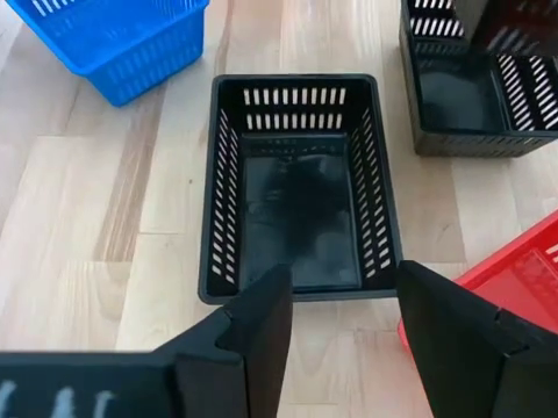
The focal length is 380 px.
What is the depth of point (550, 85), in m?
0.27
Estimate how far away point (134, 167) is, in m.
0.28
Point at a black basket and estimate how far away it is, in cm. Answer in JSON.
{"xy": [300, 208], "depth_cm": 27.4}
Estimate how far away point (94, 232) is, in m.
0.26
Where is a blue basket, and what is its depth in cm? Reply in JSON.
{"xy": [124, 63], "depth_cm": 26.4}
